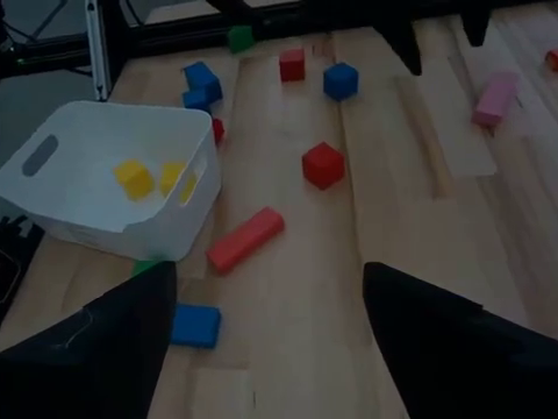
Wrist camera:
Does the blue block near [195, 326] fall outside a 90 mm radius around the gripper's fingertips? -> yes
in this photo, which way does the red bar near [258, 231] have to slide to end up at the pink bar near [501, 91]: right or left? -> right
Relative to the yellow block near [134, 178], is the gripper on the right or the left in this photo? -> right
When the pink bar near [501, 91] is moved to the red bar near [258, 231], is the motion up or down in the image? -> down
